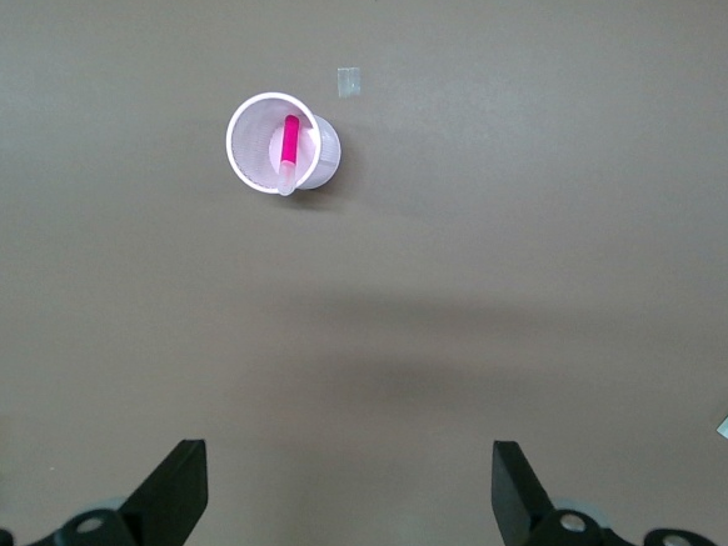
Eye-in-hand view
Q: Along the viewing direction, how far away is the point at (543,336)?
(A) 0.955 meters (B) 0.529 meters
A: (B) 0.529 meters
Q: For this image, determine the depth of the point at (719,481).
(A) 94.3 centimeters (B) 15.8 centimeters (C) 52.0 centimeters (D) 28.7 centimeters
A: (C) 52.0 centimeters
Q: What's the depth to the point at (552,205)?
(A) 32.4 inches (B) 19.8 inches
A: (B) 19.8 inches
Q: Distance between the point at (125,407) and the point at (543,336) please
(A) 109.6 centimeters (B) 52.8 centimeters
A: (B) 52.8 centimeters
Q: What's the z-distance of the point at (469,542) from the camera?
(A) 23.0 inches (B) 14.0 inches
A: (A) 23.0 inches
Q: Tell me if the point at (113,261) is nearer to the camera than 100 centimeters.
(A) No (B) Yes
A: (B) Yes
